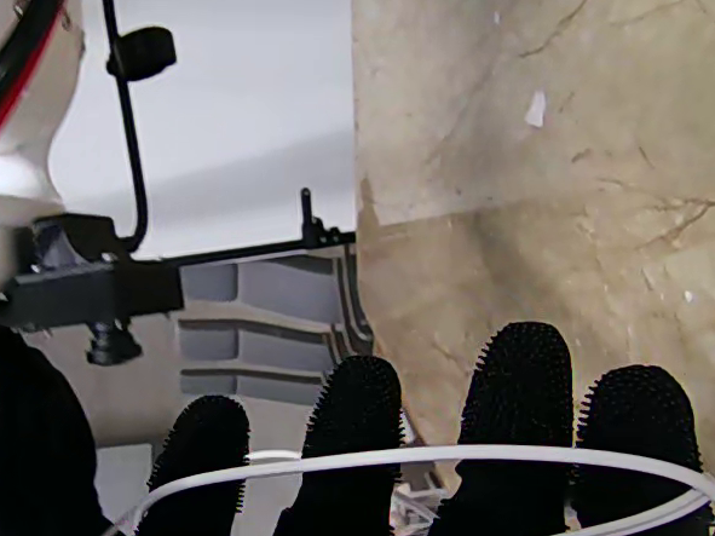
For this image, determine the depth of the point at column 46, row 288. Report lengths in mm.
It's about 187 millimeters away.
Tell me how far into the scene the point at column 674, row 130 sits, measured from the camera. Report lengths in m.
About 0.292 meters.
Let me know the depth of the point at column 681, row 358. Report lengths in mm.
301 millimeters.
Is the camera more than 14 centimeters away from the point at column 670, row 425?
No
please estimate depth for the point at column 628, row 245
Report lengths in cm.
33.0 centimeters from the camera.
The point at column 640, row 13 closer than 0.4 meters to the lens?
Yes
